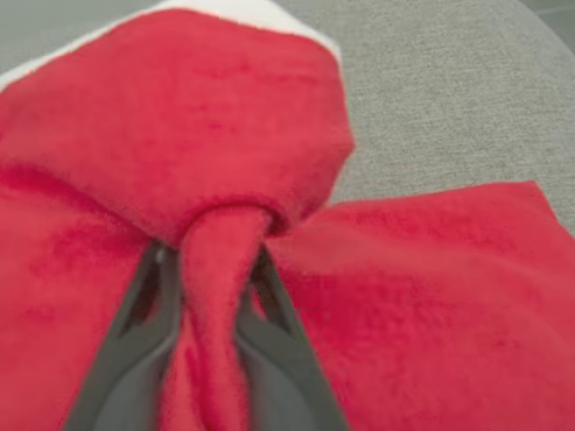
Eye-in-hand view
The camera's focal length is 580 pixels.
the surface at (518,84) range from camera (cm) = 31.0
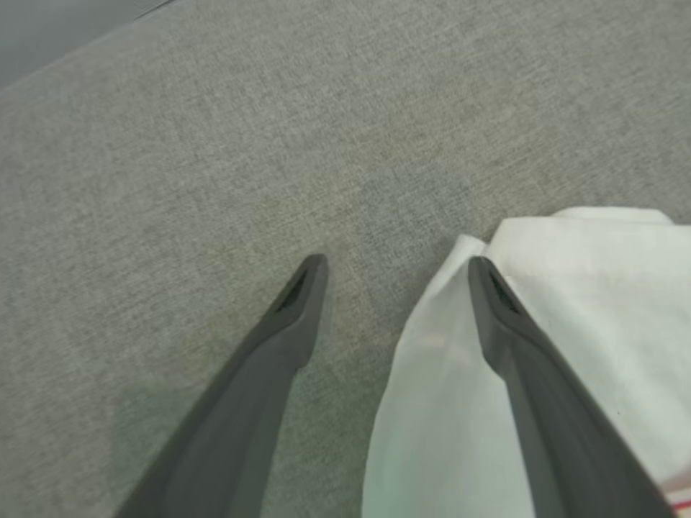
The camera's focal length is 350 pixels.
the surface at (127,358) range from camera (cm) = 11.1
